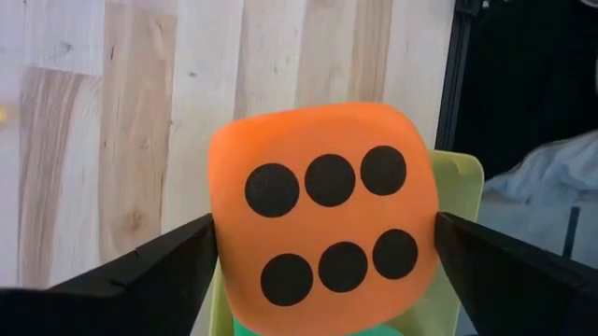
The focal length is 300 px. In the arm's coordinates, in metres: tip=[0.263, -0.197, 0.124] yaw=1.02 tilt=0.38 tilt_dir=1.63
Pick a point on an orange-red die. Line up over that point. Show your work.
Orange-red die: at (322, 215)
Spot straight below the gripper: (329, 223)
Offset right in the image ≈ -0.008 m
Offset up in the image ≈ 0.007 m
Image right, in the arm's axes = (cos(yaw), sin(yaw)) = (cos(1.02), sin(1.02)) = (0.523, 0.852)
Image up, in the arm's axes = (-sin(yaw), cos(yaw)) = (-0.852, 0.523)
Move = offset right × image right + offset up × image up = -0.008 × (0.523, 0.852) + 0.007 × (-0.852, 0.523) = (-0.010, -0.003) m
New position = tip + move = (0.263, -0.197) + (-0.010, -0.003) = (0.253, -0.200) m
Length of the move = √((-0.010)² + (-0.003)²) = 0.010 m
Already lined up (within 0.02 m)? 0.010 < 0.02, so yes
